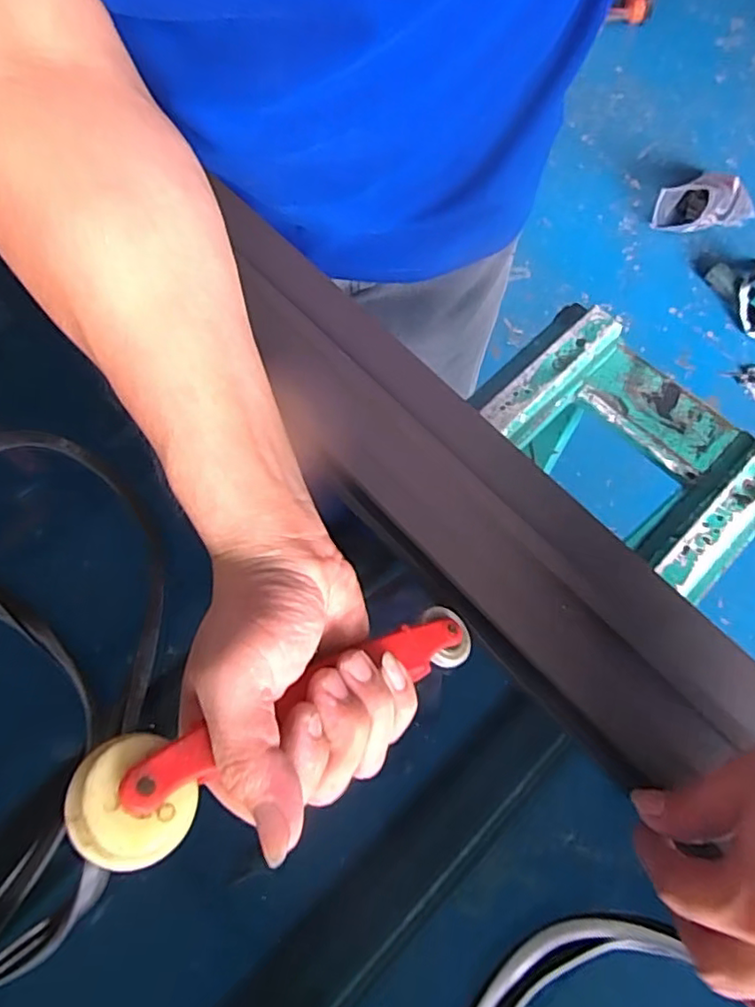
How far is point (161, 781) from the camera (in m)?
0.26
